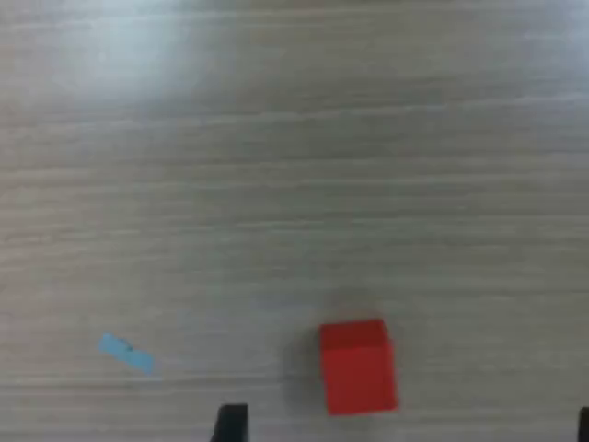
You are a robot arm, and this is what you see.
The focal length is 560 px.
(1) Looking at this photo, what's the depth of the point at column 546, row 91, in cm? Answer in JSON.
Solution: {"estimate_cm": 20}
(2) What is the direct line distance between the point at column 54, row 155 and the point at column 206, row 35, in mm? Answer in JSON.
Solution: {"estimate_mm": 73}
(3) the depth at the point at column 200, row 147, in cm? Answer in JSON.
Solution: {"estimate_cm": 21}
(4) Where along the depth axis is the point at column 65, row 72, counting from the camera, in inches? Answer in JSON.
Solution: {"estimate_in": 8}
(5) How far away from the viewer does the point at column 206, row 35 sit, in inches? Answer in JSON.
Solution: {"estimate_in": 8}
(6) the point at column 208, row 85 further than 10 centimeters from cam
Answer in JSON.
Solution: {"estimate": true}
